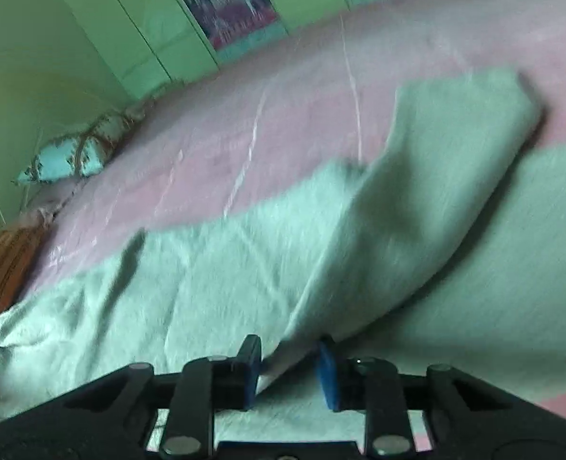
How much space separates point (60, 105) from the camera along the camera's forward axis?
4.493ft

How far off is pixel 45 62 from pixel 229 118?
4.692ft

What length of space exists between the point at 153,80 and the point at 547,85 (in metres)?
2.061

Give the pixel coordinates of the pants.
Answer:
(392,232)

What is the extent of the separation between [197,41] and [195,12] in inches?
6.87

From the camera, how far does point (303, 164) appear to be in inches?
14.65

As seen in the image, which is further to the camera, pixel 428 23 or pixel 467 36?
pixel 428 23

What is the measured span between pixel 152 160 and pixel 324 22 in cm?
69.2

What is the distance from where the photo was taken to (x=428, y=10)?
648 mm

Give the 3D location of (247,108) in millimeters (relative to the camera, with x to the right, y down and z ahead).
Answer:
(-60, -207, 583)

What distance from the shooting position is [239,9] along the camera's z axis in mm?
1617

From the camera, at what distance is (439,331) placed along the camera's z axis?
0.156 m

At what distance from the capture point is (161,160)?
60.3cm

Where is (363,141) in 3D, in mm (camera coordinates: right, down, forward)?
(81, -91, 354)

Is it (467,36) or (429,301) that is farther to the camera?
(467,36)

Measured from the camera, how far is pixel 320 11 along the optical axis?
1.598m

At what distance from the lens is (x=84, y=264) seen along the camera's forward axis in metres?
0.476

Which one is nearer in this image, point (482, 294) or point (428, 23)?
point (482, 294)
